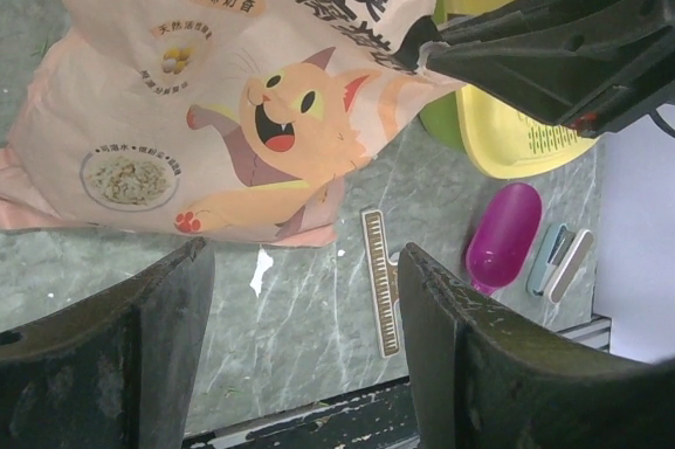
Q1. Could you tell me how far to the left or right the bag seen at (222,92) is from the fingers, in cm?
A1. Left by 4.9 cm

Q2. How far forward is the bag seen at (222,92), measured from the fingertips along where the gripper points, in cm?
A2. ~12.3 cm

